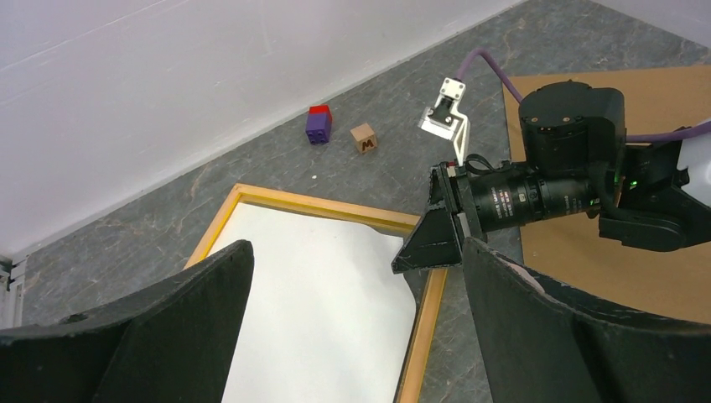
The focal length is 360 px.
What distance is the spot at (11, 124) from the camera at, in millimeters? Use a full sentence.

The spot at (11, 124) lies at roughly 481mm from the camera.

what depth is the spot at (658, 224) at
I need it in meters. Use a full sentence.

The distance from the camera to the spot at (658, 224) is 0.264m.

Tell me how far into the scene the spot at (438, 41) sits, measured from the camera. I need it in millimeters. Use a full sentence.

The distance between the lens and the spot at (438, 41) is 702mm.

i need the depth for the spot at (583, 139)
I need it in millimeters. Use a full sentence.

Seen from the camera, the spot at (583, 139) lies at a depth of 263mm.

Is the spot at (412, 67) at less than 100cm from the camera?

yes

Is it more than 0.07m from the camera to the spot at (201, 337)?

yes

